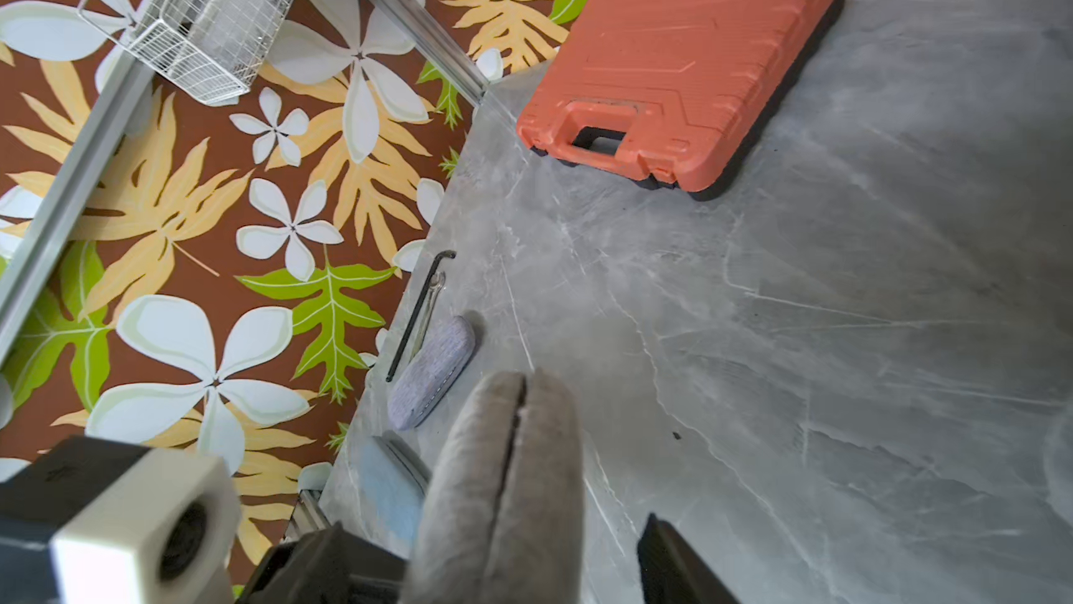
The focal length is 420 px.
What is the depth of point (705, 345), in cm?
33.2
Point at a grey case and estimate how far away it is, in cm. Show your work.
Location: (426, 380)
Edge pixels: (393, 426), (467, 320)
Apparent span = √((467 - 393)² + (426 - 320)²) = 129 px
Actual span ≈ 15.7 cm
Depth = focal length × actual span / apparent span = 420 × 15.7 / 129 = 51.1 cm
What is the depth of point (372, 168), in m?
0.69
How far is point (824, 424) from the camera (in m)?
0.27
